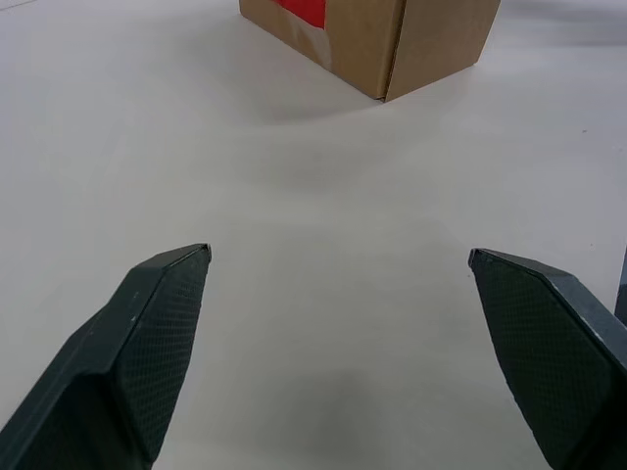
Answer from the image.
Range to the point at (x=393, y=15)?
7.1 inches
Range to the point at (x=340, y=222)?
5.9 inches
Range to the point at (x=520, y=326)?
3.1 inches
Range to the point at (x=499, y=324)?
3.4 inches
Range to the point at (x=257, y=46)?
10.1 inches
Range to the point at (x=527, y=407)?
2.9 inches
